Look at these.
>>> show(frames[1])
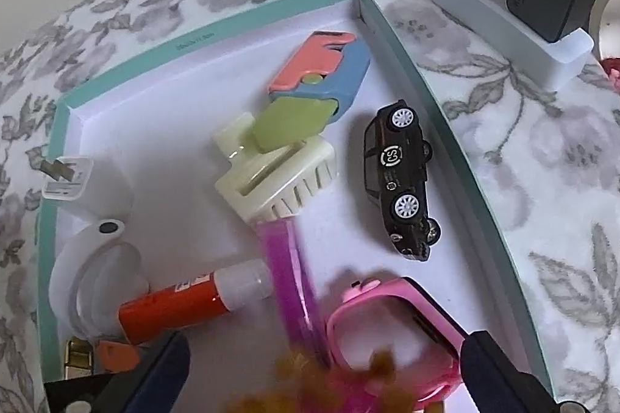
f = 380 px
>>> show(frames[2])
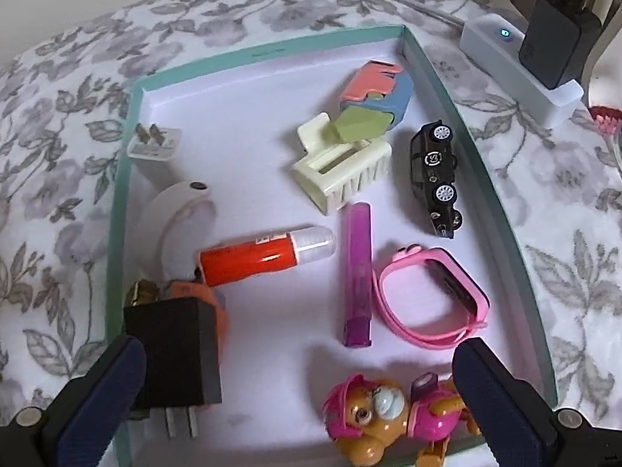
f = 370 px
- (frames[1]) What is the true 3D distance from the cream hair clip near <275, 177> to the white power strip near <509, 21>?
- It comes to 0.175 m.
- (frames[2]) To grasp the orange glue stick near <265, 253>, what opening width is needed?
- Around 0.020 m, I'd say.
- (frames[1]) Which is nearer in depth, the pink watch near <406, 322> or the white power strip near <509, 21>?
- Looks like the pink watch.
